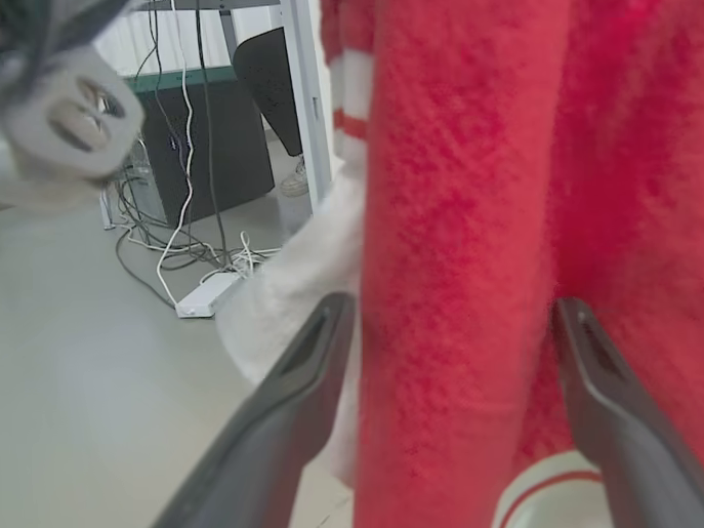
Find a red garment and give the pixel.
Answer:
(675, 226)

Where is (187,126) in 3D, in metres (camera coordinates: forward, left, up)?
(1.698, 0.499, 0.423)

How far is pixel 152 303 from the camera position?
4.540ft

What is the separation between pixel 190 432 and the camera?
90.6 cm

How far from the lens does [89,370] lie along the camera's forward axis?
44.80 inches

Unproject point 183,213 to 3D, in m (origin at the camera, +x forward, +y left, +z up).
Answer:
(1.832, 0.550, 0.166)

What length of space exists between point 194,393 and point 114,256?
0.90 meters

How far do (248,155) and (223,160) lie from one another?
12.9cm

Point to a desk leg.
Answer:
(302, 72)

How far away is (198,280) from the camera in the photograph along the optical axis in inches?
57.37

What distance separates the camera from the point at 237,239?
1.74 meters

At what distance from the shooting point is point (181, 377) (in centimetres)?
105.6

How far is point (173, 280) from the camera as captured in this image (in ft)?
4.86

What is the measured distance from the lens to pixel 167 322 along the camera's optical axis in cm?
128.5
